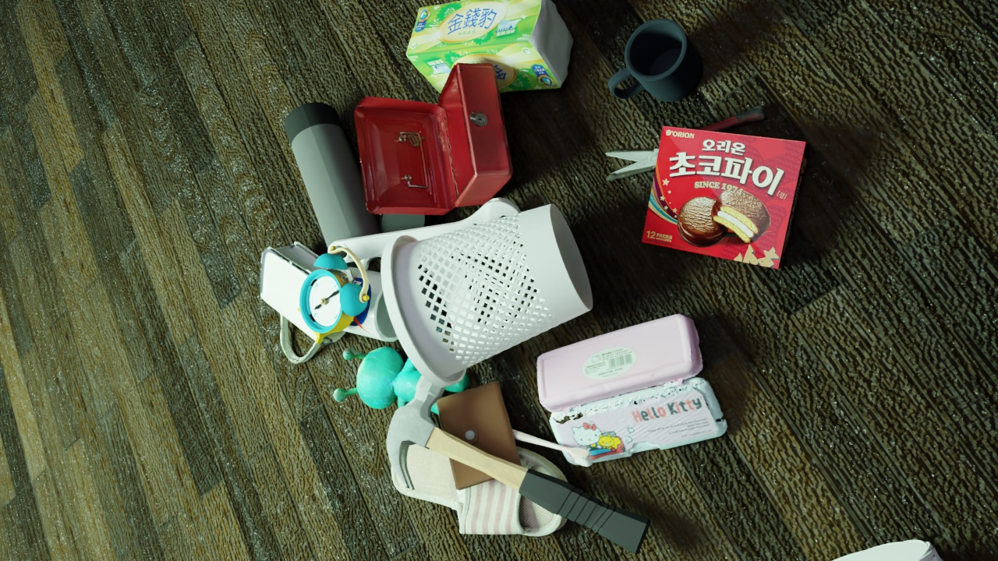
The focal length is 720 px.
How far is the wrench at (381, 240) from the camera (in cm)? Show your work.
Edge pixels: (328, 248), (508, 200)
True span parallel to the image plane ≈ 24.9 cm
Span in pixels = sqrt((508 - 328)^2 + (248 - 200)^2) = 186 px
Depth = focal length * true span / span in pixels = 720 * 24.9 / 186 = 96.4 cm
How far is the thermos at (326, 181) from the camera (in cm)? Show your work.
Edge pixels: (304, 103), (354, 237)
True span parallel to the image plane ≈ 21.1 cm
Span in pixels = sqrt((354 - 304)^2 + (237 - 103)^2) = 143 px
Depth = focal length * true span / span in pixels = 720 * 21.1 / 143 = 106.2 cm
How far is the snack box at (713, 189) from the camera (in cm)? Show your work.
Edge pixels: (653, 176), (794, 201)
True span parallel to the image plane ≈ 16.0 cm
Span in pixels = sqrt((794 - 653)^2 + (201 - 176)^2) = 143 px
Depth = focal length * true span / span in pixels = 720 * 16.0 / 143 = 80.6 cm
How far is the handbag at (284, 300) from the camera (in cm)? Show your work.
Edge pixels: (268, 247), (304, 362)
True span parallel to the image plane ≈ 18.4 cm
Span in pixels = sqrt((304 - 268)^2 + (362 - 247)^2) = 121 px
Depth = focal length * true span / span in pixels = 720 * 18.4 / 121 = 109.5 cm
